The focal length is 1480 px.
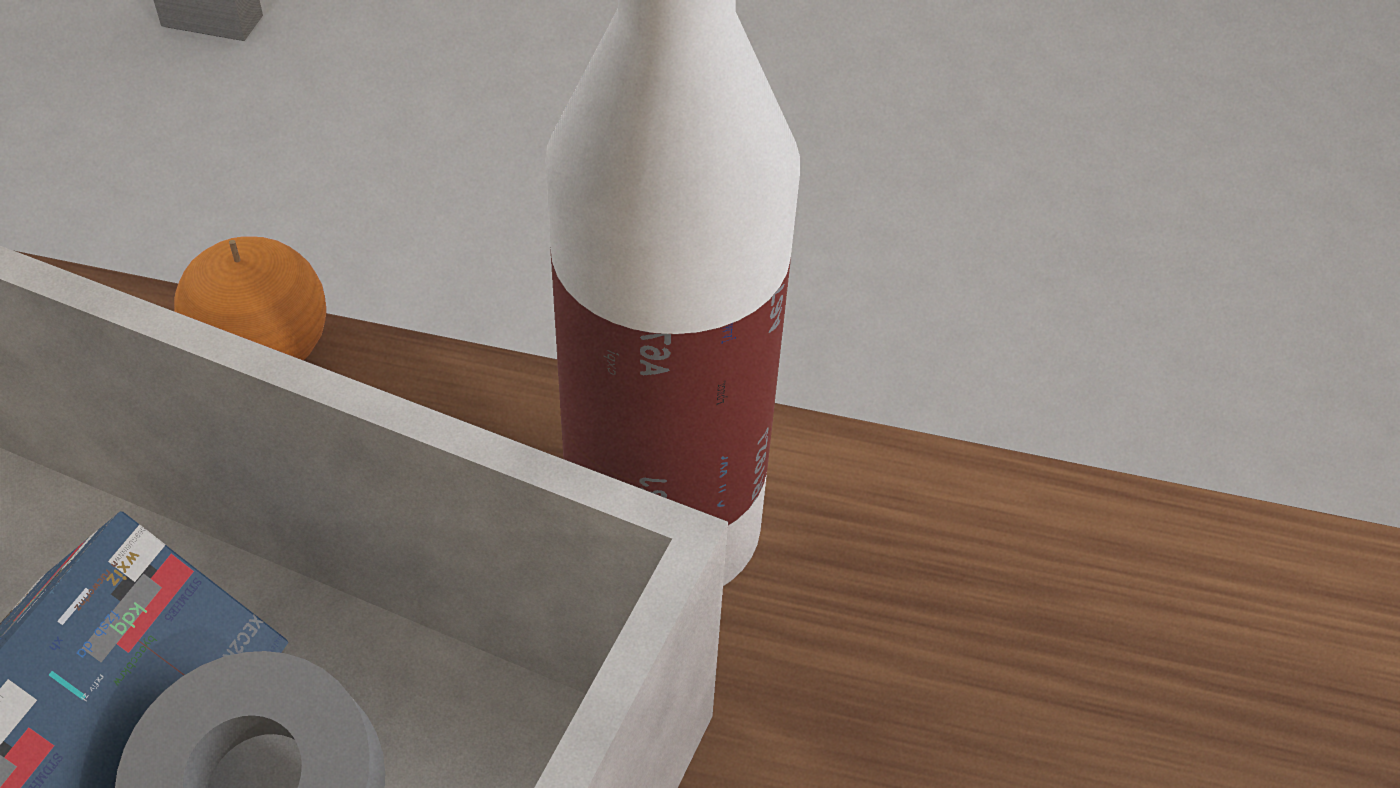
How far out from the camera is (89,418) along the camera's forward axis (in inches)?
21.14

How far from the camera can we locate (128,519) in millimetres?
436

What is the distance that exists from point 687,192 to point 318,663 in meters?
0.238

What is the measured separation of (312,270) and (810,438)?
21.7 centimetres

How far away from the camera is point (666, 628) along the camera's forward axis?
412 millimetres

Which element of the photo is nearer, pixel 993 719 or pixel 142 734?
pixel 142 734

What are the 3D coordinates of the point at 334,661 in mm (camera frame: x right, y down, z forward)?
(-132, 97, 533)

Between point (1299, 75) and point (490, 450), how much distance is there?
2.174 meters

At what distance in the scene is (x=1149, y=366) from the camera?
6.243ft

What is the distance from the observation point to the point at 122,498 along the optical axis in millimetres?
576

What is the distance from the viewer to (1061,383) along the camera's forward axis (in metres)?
1.879

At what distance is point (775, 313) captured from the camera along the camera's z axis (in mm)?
464

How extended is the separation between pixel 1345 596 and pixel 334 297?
1561 millimetres

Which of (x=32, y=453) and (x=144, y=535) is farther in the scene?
(x=32, y=453)

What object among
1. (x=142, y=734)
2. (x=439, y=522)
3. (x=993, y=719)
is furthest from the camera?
(x=993, y=719)

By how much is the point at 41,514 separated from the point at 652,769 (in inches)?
10.82

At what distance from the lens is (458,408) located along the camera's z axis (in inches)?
24.21

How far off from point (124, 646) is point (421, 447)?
10.2cm

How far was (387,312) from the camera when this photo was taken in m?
1.921

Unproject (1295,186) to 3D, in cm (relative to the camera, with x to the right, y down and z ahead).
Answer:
(86.3, -30.1, 213.9)

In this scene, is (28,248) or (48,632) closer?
(48,632)

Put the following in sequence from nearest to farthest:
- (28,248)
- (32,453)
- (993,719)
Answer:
1. (993,719)
2. (32,453)
3. (28,248)

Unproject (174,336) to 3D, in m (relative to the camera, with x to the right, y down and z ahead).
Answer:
(-0.169, -0.019, 0.476)
